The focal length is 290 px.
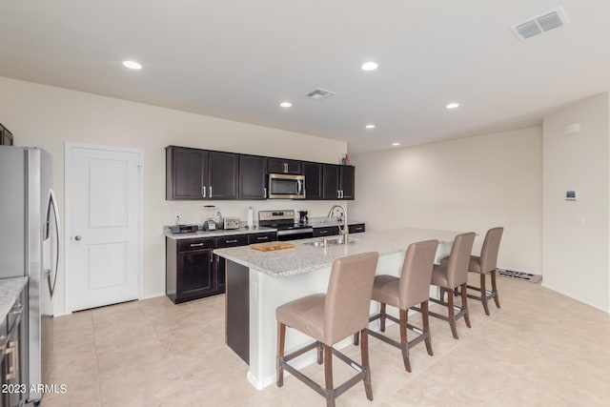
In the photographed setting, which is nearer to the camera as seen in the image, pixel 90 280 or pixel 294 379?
pixel 294 379

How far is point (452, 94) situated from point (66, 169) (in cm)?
471

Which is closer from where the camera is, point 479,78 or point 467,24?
point 467,24

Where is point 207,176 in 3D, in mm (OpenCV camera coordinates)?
(-1425, -389, 4215)

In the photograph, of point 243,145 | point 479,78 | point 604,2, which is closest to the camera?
point 604,2

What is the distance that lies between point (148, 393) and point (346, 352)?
5.33 feet

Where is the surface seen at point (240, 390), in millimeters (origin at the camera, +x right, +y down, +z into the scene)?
(-477, 1386, 2145)

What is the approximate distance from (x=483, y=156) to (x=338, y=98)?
375cm

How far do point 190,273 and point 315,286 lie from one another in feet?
6.91

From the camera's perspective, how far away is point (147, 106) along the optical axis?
399 centimetres

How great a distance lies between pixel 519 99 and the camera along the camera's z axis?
144 inches

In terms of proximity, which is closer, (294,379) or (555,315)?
(294,379)

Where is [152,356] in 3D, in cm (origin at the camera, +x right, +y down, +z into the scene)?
(-136, 136, 259)

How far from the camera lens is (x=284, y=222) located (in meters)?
5.41

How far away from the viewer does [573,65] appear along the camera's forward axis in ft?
9.02

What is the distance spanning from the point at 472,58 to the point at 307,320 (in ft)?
8.71

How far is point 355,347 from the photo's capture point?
9.05 feet

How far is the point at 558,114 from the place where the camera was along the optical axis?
423 cm

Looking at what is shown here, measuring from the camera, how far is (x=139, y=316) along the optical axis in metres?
3.43

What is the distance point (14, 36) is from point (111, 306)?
9.92ft

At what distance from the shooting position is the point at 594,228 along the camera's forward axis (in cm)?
374

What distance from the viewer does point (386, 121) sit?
4750 millimetres

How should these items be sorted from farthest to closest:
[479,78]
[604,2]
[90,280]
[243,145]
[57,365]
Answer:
[243,145] → [90,280] → [479,78] → [57,365] → [604,2]
